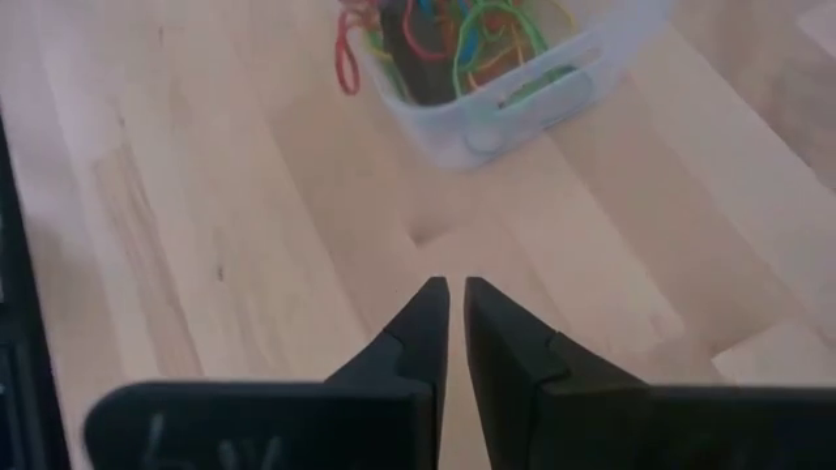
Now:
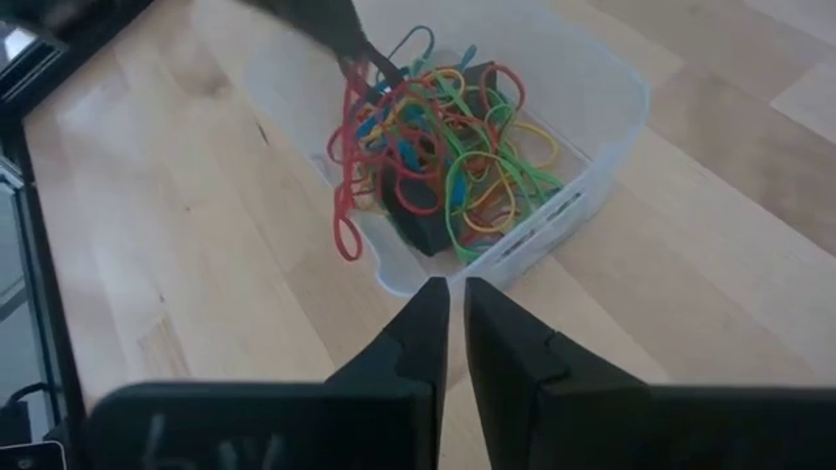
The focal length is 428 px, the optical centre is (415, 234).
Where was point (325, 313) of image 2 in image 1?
[305, 160]
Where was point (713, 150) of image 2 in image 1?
[729, 56]
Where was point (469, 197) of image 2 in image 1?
[479, 57]
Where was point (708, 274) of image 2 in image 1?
[695, 172]
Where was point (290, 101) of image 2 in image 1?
out of view
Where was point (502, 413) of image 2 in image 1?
on the gripper
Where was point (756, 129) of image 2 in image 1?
[776, 42]
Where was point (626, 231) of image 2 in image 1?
[626, 121]
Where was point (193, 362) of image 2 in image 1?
[153, 192]
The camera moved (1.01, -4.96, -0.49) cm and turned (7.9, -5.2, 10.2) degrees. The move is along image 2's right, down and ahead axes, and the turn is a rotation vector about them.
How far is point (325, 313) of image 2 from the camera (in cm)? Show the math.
In image 1: (305, 160)
Lens distortion: small
Without the rotation = (305, 160) rotated by (-7.9, 5.2, -10.2) degrees = (341, 237)
Disparity in y = 237 - 313 = -76 px
Pixels from centre = 237 - 234 = 3 px
Depth = (focal length × move down - pixels from centre × move ahead) / disparity = (428 × (-4.96) - 3 × (-0.49)) / (-76) = (-2122.88 - (-1.47)) / (-76) = -2121.41 / (-76) = 27.9 cm
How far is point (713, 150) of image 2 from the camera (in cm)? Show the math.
In image 1: (729, 56)
Lens distortion: small
Without the rotation = (729, 56) rotated by (-7.9, 5.2, -10.2) degrees = (740, 56)
Disparity in y = 56 - 150 = -94 px
Pixels from centre = 56 - 234 = -178 px
Depth = (focal length × move down - pixels from centre × move ahead) / disparity = (428 × (-4.96) - (-178) × (-0.49)) / (-94) = (-2122.88 - 87.22) / (-94) = -2210.1 / (-94) = 23.5 cm
